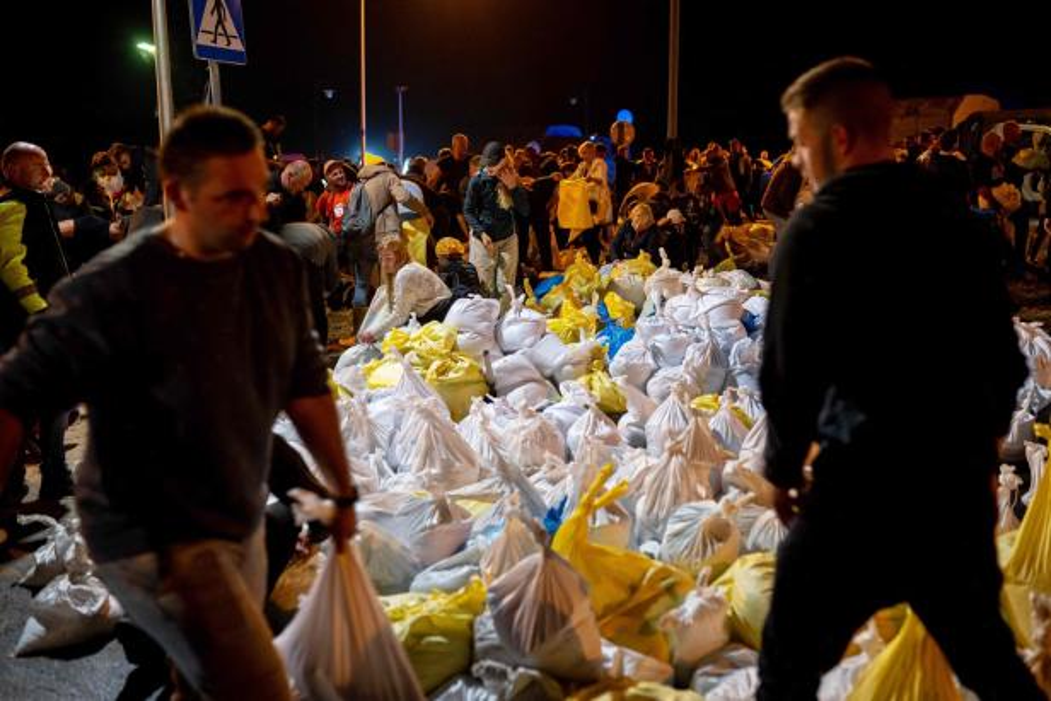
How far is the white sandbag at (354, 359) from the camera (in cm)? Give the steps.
Endpoints: (333, 367), (381, 353)
Actual span ≈ 34.0 cm
Span in pixels = √((381 - 333)² + (367 - 353)²) = 50 px
Focal length ≈ 1000 px
Depth = focal length · actual span / span in pixels = 1000 · 34.0 / 50 = 680.0 cm
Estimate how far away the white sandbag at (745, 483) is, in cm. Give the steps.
Endpoints: (725, 463), (774, 498)
Actual span ≈ 24.0 cm
Span in pixels = √((774 - 725)² + (498 - 463)²) = 60 px
Depth = focal length · actual span / span in pixels = 1000 · 24.0 / 60 = 400.0 cm
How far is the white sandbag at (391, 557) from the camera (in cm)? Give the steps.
Endpoints: (363, 519), (397, 593)
Actual span ≈ 29.8 cm
Span in pixels = √((397 - 363)² + (593 - 519)²) = 81 px
Depth = focal length · actual span / span in pixels = 1000 · 29.8 / 81 = 367.9 cm
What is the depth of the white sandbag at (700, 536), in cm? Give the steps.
Endpoints: (660, 542), (742, 542)
Actual span ≈ 29.4 cm
Span in pixels = 742 - 660 = 82 px
Depth = focal length · actual span / span in pixels = 1000 · 29.4 / 82 = 358.5 cm
